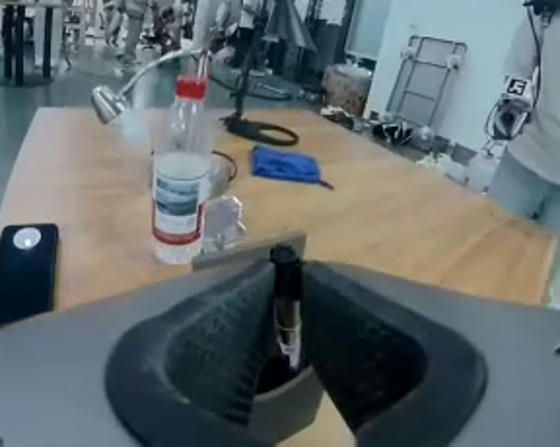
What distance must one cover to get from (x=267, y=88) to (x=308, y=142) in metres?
3.23

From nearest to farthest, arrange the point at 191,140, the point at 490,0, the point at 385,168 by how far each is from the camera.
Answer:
the point at 191,140
the point at 385,168
the point at 490,0

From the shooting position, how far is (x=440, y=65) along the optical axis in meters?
2.40

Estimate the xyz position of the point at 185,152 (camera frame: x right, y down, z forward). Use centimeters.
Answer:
(-10.1, -7.2, 29.8)

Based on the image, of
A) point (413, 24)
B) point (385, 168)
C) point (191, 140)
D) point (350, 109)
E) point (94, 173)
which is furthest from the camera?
point (350, 109)

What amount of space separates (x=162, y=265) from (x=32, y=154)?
39.2 cm

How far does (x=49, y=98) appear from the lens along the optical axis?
185.0 centimetres

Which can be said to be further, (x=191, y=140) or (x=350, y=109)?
(x=350, y=109)

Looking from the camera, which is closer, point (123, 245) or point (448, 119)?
point (123, 245)

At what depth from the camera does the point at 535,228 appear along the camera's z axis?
63.1cm

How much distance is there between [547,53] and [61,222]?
126.1 cm

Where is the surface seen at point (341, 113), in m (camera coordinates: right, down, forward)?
(0.712, -1.228, 3.143)

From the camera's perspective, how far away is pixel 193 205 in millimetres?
329

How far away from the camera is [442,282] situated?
43.6 centimetres

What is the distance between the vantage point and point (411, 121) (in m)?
2.83

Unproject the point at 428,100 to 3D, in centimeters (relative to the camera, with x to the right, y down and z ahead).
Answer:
(154.4, -117.9, 260.5)

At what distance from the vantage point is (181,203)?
0.32 m

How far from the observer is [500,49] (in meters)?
1.92

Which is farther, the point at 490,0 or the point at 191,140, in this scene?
the point at 490,0

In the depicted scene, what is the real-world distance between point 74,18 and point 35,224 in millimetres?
5864

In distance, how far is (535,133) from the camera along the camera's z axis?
732mm

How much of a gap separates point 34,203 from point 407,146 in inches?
114.17

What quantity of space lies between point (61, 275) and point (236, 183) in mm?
346
